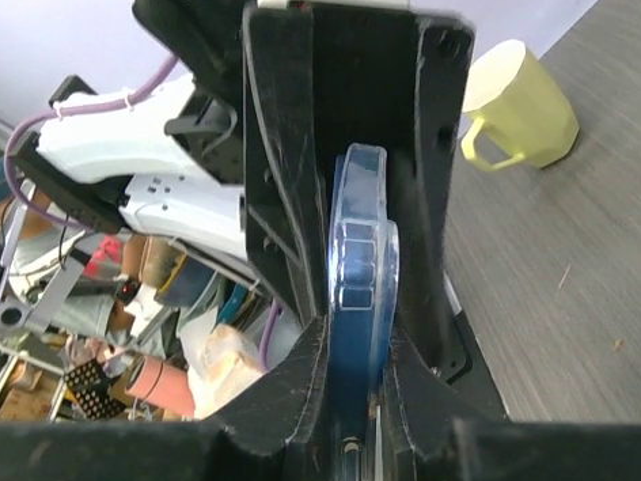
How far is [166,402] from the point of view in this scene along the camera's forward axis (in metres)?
0.839

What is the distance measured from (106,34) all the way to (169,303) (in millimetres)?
430

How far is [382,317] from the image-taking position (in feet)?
0.342

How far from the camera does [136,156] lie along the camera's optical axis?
1.379 feet

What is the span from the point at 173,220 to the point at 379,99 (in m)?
0.354

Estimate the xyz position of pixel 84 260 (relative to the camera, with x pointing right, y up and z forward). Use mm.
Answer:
(-343, -30, 806)

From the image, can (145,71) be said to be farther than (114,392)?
No

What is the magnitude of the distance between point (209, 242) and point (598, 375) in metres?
0.362

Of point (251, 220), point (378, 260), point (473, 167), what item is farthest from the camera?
point (473, 167)

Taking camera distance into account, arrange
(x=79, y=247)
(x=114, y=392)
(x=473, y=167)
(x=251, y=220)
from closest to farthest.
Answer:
(x=251, y=220) < (x=473, y=167) < (x=79, y=247) < (x=114, y=392)

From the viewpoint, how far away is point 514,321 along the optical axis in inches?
18.20

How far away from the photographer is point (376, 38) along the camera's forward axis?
18.9 centimetres

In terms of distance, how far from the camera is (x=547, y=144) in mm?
506

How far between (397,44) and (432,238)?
0.230 feet

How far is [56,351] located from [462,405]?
471.2cm

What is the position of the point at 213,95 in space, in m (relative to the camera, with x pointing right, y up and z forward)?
(-0.057, 0.078, 0.298)

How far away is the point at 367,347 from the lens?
0.105m

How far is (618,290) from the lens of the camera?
15.43 inches

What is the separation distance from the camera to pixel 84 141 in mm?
436

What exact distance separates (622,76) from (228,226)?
41.6 cm

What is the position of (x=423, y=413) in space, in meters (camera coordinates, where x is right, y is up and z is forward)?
(0.016, -0.026, 0.078)

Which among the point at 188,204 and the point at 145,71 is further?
the point at 145,71
